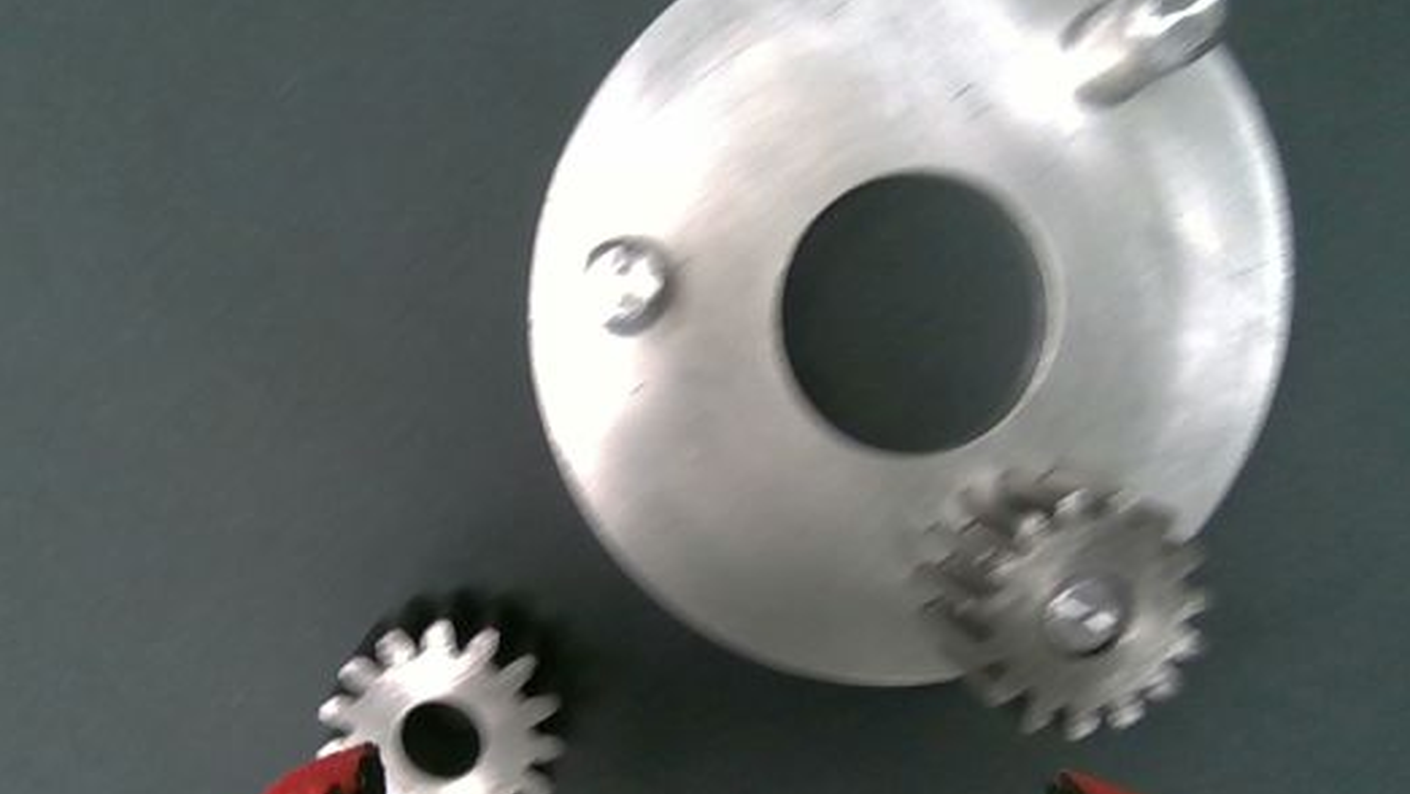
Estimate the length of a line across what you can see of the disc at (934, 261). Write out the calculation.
Actual span: about 13.5 cm
Edges: (571, 482), (1241, 76)
Span in the image = sqrt((1241 - 571)^2 + (482 - 76)^2) = 783 px
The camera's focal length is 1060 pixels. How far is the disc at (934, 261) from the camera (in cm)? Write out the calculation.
Distance = focal length * actual span / span in the image = 1060 * 13.5 / 783 = 18.3 cm
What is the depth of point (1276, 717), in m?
0.208
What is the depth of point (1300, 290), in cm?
19.0
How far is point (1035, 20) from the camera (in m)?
0.174
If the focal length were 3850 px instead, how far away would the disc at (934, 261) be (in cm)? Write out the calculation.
Distance = focal length * actual span / span in the image = 3850 * 13.5 / 783 = 66.4 cm
